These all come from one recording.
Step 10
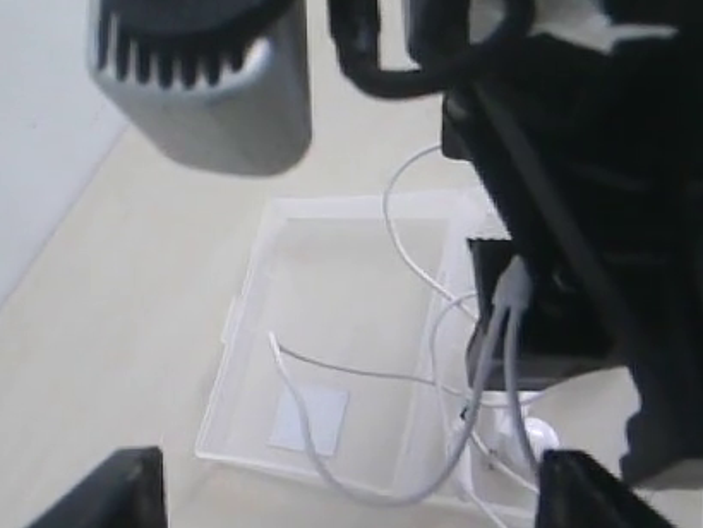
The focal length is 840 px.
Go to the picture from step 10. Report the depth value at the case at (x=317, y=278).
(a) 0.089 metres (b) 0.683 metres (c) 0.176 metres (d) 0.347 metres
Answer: (d) 0.347 metres
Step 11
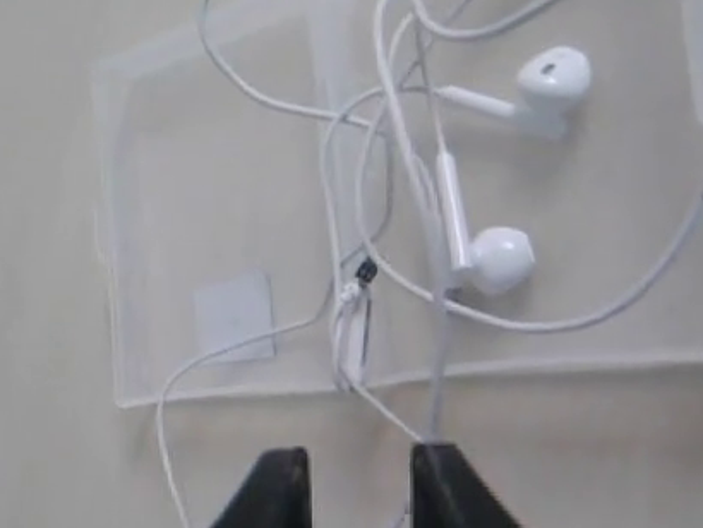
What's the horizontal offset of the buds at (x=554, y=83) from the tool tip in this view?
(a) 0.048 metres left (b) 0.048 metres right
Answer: (b) 0.048 metres right
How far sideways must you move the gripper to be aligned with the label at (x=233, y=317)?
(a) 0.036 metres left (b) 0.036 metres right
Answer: (a) 0.036 metres left
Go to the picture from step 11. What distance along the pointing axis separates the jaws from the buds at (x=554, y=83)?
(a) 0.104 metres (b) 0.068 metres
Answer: (a) 0.104 metres
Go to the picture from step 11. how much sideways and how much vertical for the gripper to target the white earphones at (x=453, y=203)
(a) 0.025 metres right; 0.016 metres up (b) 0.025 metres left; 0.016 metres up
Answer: (a) 0.025 metres right; 0.016 metres up
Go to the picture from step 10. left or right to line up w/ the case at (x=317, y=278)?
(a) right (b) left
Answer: (b) left
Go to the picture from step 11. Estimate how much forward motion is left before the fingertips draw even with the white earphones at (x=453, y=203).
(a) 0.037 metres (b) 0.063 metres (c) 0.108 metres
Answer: (c) 0.108 metres
